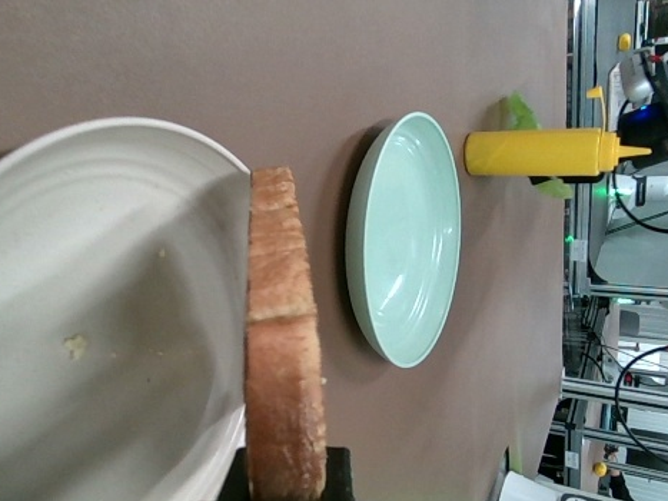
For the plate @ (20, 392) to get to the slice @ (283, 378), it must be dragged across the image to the right.
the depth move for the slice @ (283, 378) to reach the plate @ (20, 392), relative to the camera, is farther
